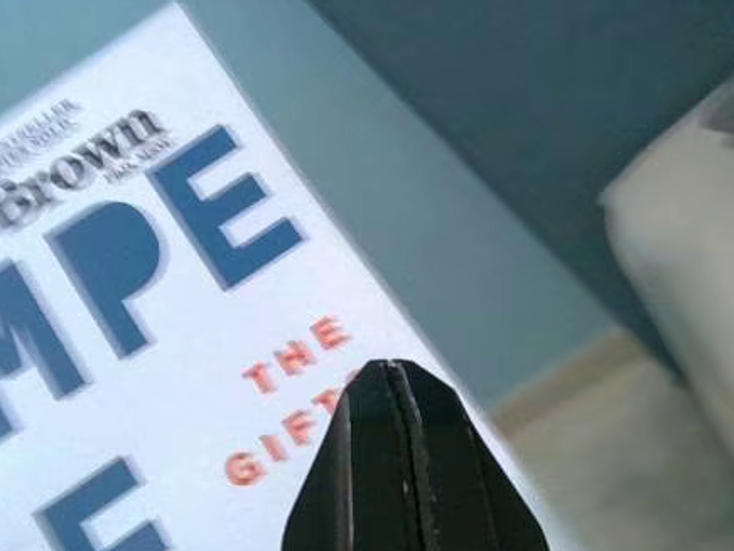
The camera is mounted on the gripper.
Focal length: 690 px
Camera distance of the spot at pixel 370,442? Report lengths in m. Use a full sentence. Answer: From the lens, the spot at pixel 370,442 is about 0.084 m away.
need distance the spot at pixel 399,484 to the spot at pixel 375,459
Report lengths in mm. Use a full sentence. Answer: The direct distance between the spot at pixel 399,484 and the spot at pixel 375,459 works out to 5 mm.
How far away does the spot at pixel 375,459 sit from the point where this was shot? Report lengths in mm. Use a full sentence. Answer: The camera sees the spot at pixel 375,459 at a depth of 82 mm.
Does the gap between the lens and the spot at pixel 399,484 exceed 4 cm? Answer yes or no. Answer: yes
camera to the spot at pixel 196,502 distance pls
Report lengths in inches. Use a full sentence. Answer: The z-distance from the camera to the spot at pixel 196,502 is 5.8 in.
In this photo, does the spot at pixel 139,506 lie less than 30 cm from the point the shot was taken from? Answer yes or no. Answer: yes
